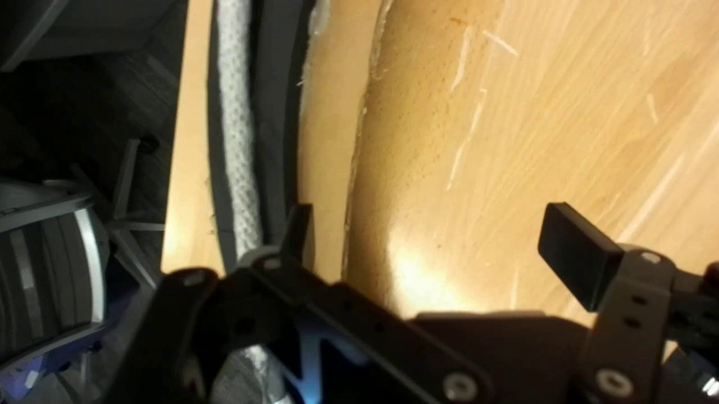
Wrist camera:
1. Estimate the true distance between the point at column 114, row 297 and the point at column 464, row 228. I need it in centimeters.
185.9 centimeters
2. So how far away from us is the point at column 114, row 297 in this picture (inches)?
69.0 inches
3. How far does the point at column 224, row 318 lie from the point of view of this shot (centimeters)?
10.1 centimeters
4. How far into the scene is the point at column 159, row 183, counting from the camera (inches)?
64.2 inches
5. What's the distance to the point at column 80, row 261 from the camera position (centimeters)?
125.5 centimeters
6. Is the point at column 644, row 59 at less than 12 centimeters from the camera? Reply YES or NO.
NO
